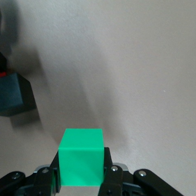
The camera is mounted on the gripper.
- Measure pixel column 144, row 132 to the black cube at pixel column 9, row 95, straight line.
A. 152 millimetres B. 303 millimetres
- A. 152 millimetres
- In this picture, how far from the camera is the green cube at pixel column 81, row 157?
A. 114 millimetres B. 31 millimetres C. 59 millimetres
- A. 114 millimetres
- Which one is farther, camera-wise: the black cube at pixel column 9, row 95 or pixel column 130, row 163?
A. the black cube at pixel column 9, row 95 B. pixel column 130, row 163
- B. pixel column 130, row 163
- Guess how far pixel column 76, row 56 is from the lens.
A. 127 millimetres B. 192 millimetres
- B. 192 millimetres
- Estimate the real-world distance between pixel column 174, row 46 and the green cube at pixel column 81, row 157.
A. 421 millimetres B. 171 millimetres C. 269 millimetres
- B. 171 millimetres
